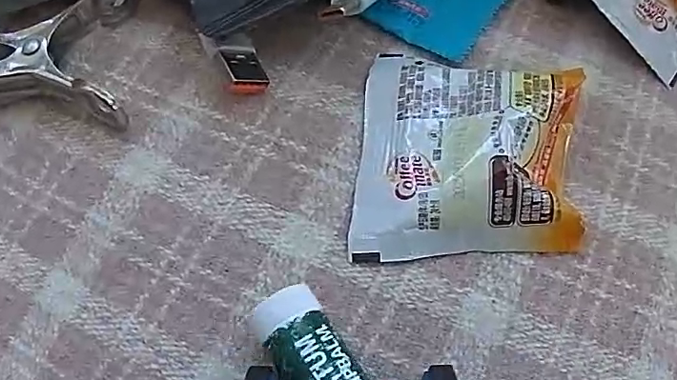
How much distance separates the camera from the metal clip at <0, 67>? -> around 14.0 centimeters
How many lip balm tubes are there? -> One
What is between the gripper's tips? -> A green tube with a white cap
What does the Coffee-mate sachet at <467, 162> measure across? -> around 5.2 centimeters
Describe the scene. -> Several small items lie on a pink and white plaid cloth, including a white and orange sachet and a green tube with a white cap. Along the top are a shiny metal clip, a dark item with an orange edge, a blue packet and part of another sachet. Dark gripper tips show at the bottom edge.
